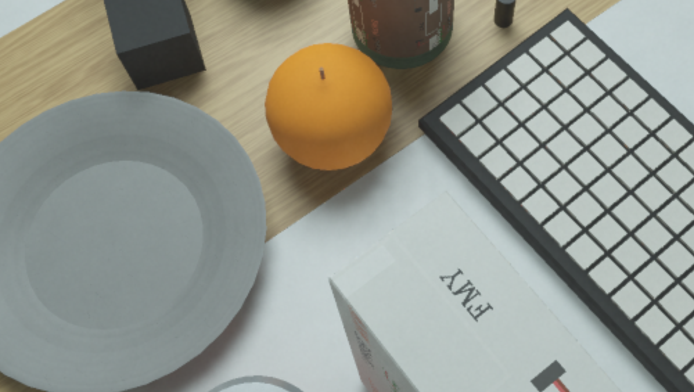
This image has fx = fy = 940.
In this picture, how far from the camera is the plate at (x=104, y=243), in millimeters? 585 mm
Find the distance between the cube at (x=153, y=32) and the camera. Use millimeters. 590 mm
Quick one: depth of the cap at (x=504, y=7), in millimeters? 604 mm
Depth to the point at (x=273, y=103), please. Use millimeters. 552 mm
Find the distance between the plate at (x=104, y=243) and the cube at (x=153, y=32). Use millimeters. 134 mm
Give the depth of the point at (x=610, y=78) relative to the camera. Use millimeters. 587 mm
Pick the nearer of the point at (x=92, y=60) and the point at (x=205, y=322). the point at (x=205, y=322)
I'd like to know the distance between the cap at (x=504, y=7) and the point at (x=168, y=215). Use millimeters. 253 mm
